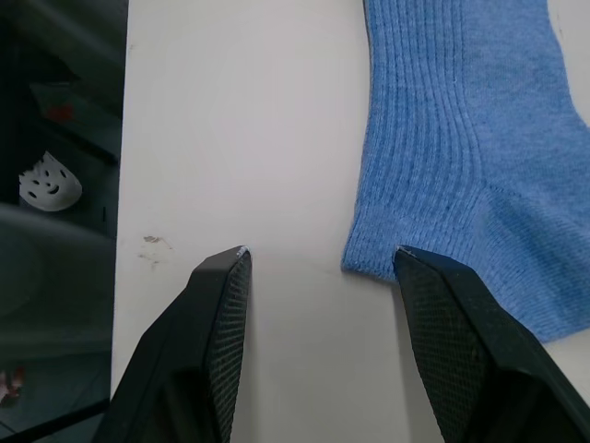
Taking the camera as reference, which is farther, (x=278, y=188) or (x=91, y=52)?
(x=91, y=52)

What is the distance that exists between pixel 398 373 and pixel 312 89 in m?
0.087

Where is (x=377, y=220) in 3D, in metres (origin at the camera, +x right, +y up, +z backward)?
(0.023, 0.000, -0.104)

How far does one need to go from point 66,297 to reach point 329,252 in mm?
196

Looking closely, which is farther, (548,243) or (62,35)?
(62,35)

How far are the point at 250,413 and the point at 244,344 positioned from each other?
1.7 centimetres

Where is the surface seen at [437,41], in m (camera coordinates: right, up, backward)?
(0.048, 0.061, -0.121)

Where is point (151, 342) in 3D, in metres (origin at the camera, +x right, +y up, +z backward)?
(-0.026, -0.022, -0.064)

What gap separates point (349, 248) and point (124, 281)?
2.43 inches

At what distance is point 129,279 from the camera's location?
96mm

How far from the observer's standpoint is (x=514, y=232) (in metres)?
0.106

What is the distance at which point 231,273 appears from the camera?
8.9 cm

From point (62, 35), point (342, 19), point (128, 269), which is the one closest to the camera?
point (128, 269)

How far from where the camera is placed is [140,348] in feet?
0.210

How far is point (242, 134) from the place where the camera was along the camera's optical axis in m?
0.110

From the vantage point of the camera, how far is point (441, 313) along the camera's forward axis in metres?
0.075

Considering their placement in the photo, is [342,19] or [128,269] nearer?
[128,269]

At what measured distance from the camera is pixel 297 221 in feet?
0.340

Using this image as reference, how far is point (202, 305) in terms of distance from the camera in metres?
0.074

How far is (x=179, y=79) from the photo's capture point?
0.113m

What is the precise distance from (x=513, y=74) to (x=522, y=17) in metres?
0.026

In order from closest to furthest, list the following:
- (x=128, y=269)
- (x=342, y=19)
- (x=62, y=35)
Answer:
1. (x=128, y=269)
2. (x=342, y=19)
3. (x=62, y=35)

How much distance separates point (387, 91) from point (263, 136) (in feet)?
0.137
